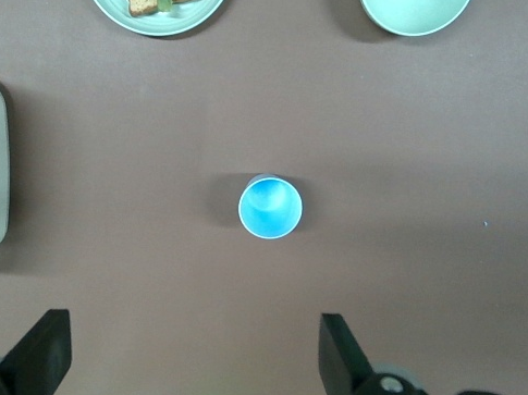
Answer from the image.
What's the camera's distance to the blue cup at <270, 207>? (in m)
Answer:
About 0.59 m.
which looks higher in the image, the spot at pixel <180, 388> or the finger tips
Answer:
The finger tips.
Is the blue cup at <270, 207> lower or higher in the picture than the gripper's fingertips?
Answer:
Higher.
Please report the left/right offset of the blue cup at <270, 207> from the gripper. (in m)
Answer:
Right by 0.08 m.
